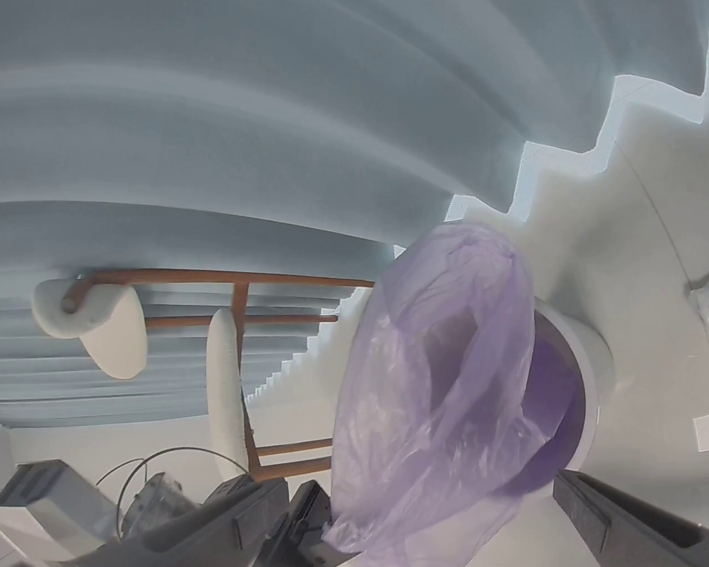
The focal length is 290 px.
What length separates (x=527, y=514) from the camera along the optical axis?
1.203 ft

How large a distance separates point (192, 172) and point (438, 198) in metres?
0.448

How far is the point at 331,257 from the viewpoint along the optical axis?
0.671m

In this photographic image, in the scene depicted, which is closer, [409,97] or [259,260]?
[409,97]

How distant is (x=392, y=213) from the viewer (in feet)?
1.837

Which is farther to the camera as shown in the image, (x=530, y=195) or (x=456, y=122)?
(x=530, y=195)

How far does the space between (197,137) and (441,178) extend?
13.82 inches

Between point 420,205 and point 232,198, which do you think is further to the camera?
point 420,205

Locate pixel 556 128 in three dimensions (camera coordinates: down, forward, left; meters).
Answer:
(-0.244, 0.340, -0.274)

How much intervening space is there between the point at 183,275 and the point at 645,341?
0.783 metres

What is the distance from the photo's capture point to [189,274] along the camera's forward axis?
1.786 ft

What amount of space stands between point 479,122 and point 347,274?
424 millimetres

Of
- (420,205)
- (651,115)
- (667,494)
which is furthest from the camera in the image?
(420,205)

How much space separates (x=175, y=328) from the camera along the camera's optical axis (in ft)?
2.638

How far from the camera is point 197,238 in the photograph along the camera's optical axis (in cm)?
53.6

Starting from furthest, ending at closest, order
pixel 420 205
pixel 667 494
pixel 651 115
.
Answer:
pixel 420 205
pixel 651 115
pixel 667 494

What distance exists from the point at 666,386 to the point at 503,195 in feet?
1.328

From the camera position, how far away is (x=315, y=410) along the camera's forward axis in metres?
1.151

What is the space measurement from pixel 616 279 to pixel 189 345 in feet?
3.732

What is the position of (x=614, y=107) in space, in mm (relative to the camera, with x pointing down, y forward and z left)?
(-328, 332, -402)

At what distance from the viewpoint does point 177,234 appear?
517 millimetres

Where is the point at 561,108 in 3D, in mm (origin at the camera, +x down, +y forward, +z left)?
(-244, 293, -248)

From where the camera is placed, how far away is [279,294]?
82.9 cm
